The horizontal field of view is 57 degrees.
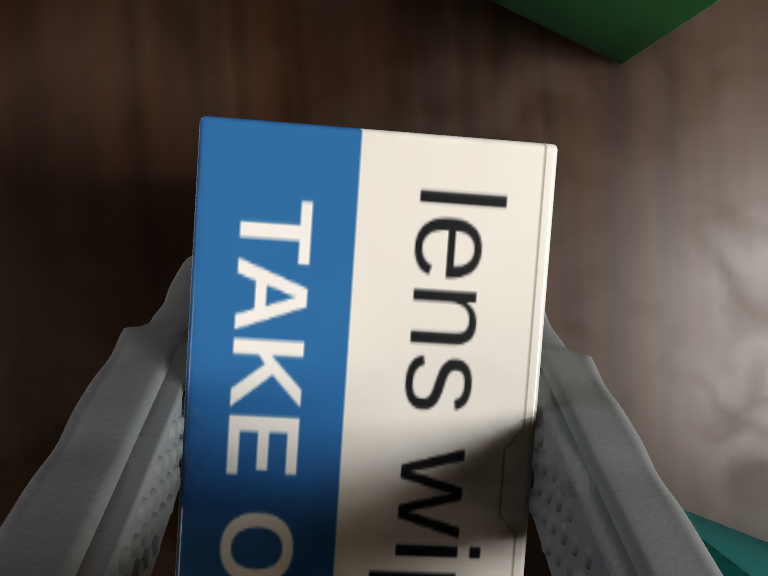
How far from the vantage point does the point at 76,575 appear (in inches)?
3.04

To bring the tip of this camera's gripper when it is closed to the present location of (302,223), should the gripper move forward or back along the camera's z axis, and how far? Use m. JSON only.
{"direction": "back", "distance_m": 0.057}

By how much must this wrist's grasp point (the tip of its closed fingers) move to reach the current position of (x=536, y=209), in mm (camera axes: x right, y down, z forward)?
(31, -14, -55)

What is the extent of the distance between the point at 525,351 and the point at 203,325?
0.168 ft

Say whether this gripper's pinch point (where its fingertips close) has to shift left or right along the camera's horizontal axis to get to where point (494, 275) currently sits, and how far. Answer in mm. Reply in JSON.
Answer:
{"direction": "right", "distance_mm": 24}

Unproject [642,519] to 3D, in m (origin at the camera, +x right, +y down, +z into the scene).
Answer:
(0.034, 0.030, 0.092)

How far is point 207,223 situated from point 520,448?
0.202 ft

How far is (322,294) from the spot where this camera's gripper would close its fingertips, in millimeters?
57

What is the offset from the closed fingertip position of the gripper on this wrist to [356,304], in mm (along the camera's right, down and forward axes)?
(2, 1, -56)

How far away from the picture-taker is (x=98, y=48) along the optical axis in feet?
0.653

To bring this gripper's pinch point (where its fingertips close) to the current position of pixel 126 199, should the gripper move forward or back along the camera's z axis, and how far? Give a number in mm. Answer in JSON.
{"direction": "forward", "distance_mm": 34}

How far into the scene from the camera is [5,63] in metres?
0.198

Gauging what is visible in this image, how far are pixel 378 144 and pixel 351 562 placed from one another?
67mm

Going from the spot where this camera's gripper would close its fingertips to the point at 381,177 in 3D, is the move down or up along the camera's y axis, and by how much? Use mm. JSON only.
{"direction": "up", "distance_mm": 19}

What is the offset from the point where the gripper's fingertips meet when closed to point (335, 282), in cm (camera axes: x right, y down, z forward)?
(-0.1, -0.3, -5.6)

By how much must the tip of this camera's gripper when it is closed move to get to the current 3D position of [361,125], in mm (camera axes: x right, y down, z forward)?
(0, -49, 37)

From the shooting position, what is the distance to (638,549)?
87 mm

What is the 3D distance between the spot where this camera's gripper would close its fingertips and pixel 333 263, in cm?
5.7

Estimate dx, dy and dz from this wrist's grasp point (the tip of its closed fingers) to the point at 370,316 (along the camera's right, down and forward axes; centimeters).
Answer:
(0.4, 0.3, -5.6)

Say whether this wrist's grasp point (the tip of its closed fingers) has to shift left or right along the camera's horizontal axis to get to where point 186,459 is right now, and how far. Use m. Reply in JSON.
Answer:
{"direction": "left", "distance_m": 0.025}
